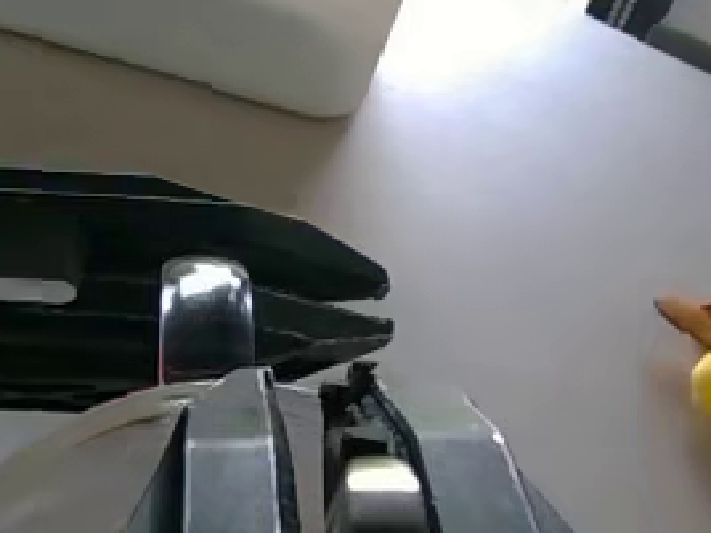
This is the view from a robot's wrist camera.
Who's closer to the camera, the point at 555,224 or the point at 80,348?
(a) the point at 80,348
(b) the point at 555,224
(a) the point at 80,348

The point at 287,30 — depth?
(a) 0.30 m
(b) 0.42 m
(b) 0.42 m

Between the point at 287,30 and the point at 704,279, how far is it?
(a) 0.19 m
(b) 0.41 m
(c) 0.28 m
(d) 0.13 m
(a) 0.19 m

